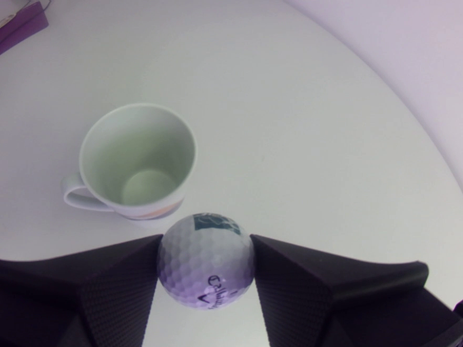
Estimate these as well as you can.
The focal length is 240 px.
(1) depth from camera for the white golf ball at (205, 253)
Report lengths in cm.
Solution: 10.7 cm
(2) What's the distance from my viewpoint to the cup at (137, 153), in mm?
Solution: 215 mm
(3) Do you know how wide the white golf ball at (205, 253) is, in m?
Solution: 0.048 m
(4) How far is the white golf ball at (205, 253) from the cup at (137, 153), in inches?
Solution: 5.4 in
